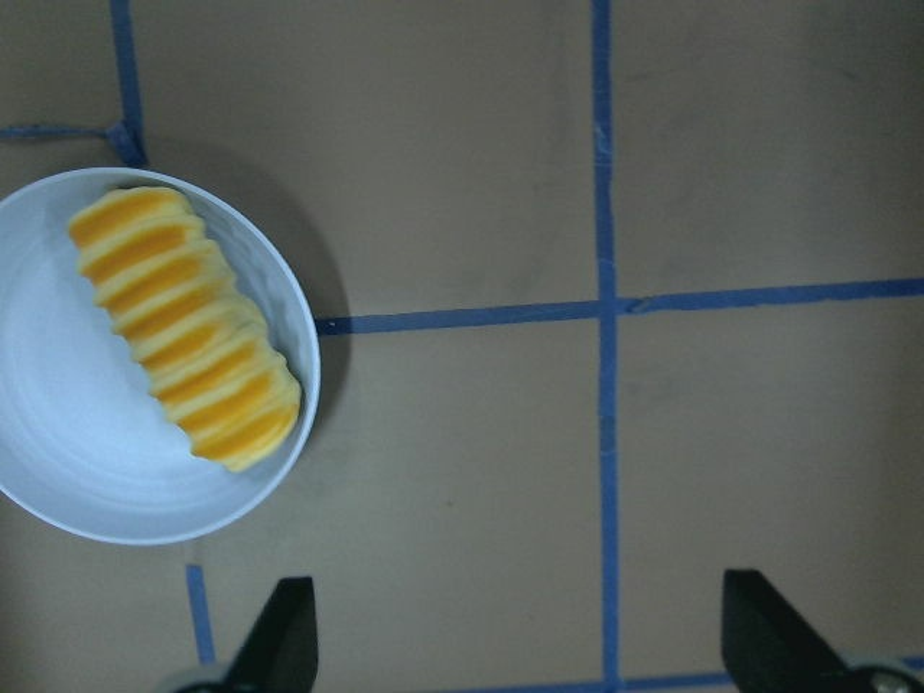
fingertip distance (the bread seen at 162,277)	0.242m
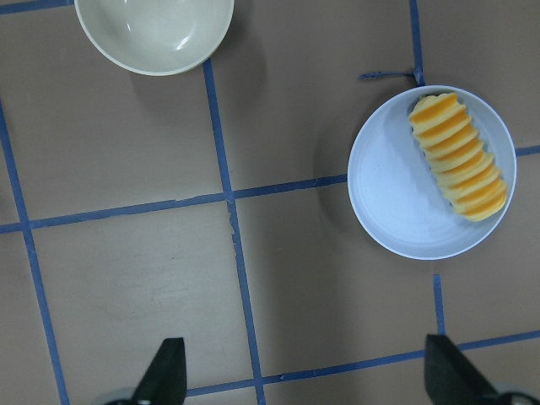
fingertip distance (the bread seen at 466,172)	0.350m
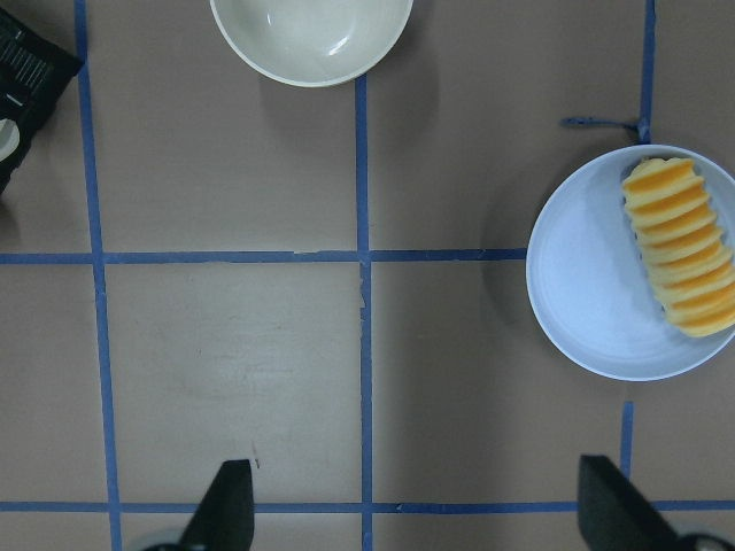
fingertip distance (the bread seen at 687,258)	0.365m
